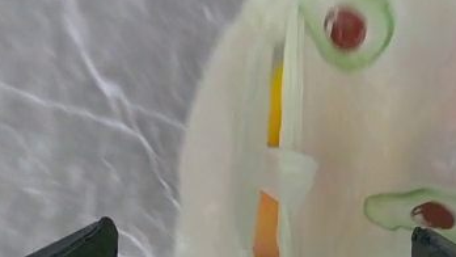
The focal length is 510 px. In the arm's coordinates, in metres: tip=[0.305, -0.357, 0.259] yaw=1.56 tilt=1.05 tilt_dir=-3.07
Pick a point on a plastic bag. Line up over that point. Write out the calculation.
Plastic bag: at (417, 28)
Going straight down, the gripper lands at: (298, 245)
Error right in the image ≈ 0.059 m
Error up in the image ≈ 0.113 m
Image right, in the arm's axes = (cos(yaw), sin(yaw)) = (cos(1.56), sin(1.56)) = (0.011, 1.000)
Image up, in the arm's axes = (-sin(yaw), cos(yaw)) = (-1.000, 0.011)
Move = error right · image right + error up · image up = 0.059 · (0.011, 1.000) + 0.113 · (-1.000, 0.011) = (-0.112, 0.060) m
Goal = tip + move = (0.305, -0.357) + (-0.112, 0.060) = (0.193, -0.297) m
Length of the move = √((-0.112)² + 0.060²) = 0.127 m
Lined up already (within 0.02 m)? 0.127 ≥ 0.02, so no
